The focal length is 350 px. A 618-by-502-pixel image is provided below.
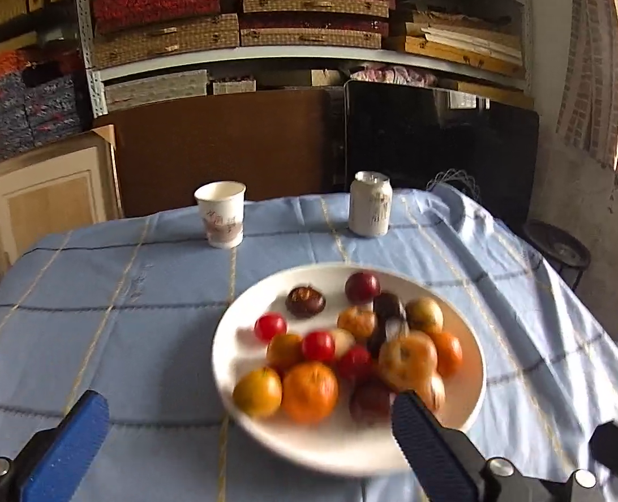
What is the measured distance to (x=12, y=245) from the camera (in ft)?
3.455

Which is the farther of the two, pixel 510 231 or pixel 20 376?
pixel 510 231

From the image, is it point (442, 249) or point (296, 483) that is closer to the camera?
point (296, 483)

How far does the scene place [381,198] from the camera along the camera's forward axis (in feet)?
1.677

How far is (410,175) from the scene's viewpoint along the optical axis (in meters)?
1.320

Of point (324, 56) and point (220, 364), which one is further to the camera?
point (324, 56)

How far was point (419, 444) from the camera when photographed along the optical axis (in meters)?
0.088

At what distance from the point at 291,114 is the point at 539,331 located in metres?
1.103

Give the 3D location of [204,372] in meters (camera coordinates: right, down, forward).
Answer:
(-0.098, 0.115, 0.307)

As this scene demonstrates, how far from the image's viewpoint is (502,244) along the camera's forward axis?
540 millimetres

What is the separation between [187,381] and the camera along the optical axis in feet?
0.974

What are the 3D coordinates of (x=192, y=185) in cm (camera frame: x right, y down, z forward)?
(-43.3, -25.8, 125.6)

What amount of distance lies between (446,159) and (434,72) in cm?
42.6

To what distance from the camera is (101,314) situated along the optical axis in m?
0.368

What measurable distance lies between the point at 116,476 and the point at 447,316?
353 mm

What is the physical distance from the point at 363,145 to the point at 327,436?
1.150 metres

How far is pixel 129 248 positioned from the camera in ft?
1.649
